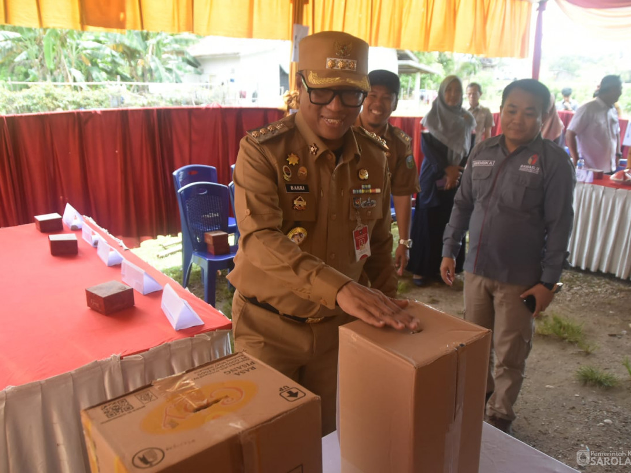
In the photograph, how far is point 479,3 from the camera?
559 cm

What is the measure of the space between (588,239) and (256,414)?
4905mm

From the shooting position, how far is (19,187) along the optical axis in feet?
12.9

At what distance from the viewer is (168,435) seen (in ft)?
2.16

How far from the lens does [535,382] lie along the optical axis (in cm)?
306

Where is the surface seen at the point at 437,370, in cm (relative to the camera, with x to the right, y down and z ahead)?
(21, 24, 83)

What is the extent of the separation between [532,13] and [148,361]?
6675 mm

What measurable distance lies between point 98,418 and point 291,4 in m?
4.33

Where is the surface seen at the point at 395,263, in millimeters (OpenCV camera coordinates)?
(367, 123, 2145)

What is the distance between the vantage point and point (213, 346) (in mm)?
1820

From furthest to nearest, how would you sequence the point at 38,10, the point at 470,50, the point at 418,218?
the point at 470,50
the point at 418,218
the point at 38,10

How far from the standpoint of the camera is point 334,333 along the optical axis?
160 centimetres

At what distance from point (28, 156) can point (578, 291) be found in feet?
16.6

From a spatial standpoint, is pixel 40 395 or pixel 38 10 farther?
pixel 38 10

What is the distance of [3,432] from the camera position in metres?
1.42

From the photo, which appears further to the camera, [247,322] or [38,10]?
[38,10]

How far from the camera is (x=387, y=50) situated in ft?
39.7

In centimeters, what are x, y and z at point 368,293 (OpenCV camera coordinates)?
(12, 12, 102)

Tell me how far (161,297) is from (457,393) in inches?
60.5

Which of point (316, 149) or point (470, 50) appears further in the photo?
point (470, 50)

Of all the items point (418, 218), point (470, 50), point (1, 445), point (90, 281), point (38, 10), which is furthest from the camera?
point (470, 50)

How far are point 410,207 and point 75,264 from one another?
178 centimetres

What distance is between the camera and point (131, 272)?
7.06ft
